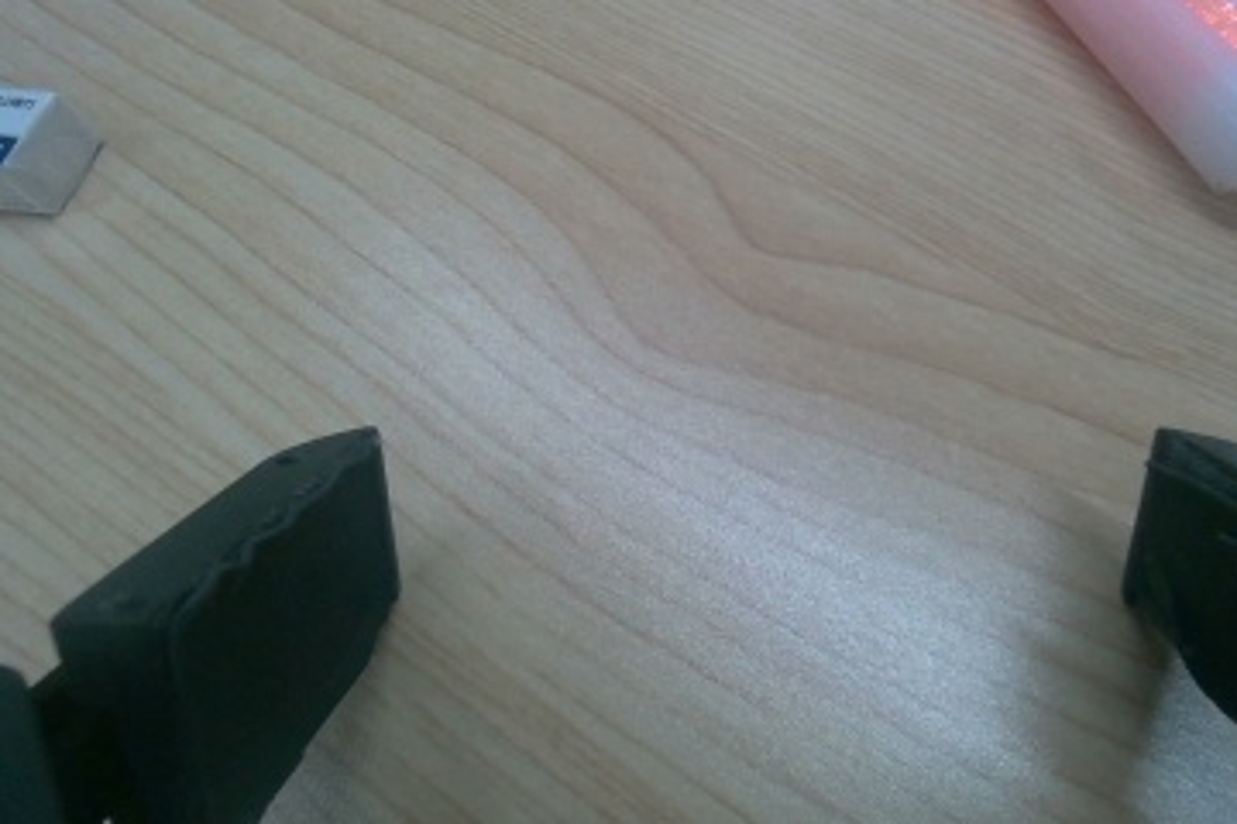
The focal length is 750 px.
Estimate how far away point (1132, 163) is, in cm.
12.9
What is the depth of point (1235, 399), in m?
0.108
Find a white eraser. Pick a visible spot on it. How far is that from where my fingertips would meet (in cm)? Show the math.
Where the fingertips would meet: pixel (751, 454), depth: about 11.2 cm
White eraser: pixel (32, 145), depth: about 11.9 cm
Ahead = object depth - fingertip depth = 11.9 - 11.2 = 0.7 cm
Right of the fingertips: about -11.4 cm
Down from the fingertips: about -4.9 cm
Distance = sqrt(ahead^2 + right^2 + down^2) = sqrt(0.7^2 + (-11.4)^2 + (-4.9)^2) = 12.4 cm
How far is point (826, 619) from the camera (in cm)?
9.5
